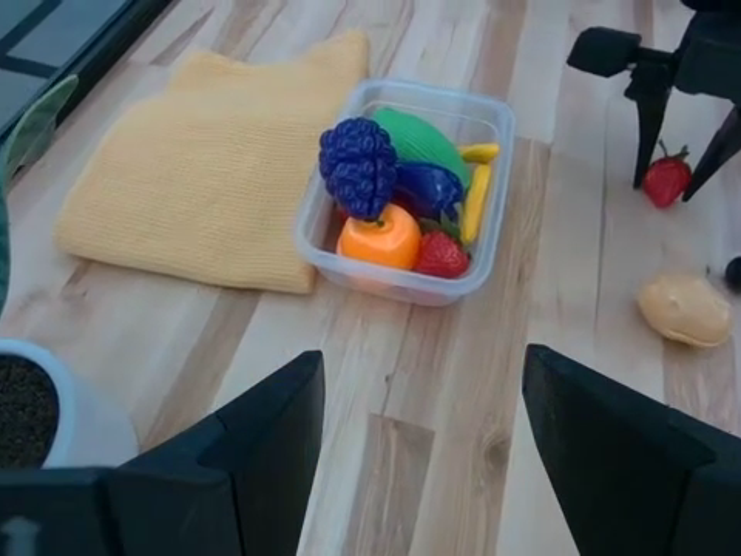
Prompt: From the camera's view, to which side is the red toy strawberry at (667, 178) displaced from the gripper, left or right?
(1) right
(2) left
Response: (1)

Prompt: To swap the purple eggplant and the red toy strawberry at (667, 178), which way should someone at the camera slide the red toy strawberry at (667, 178), left or right?
(1) right
(2) left
Response: (2)

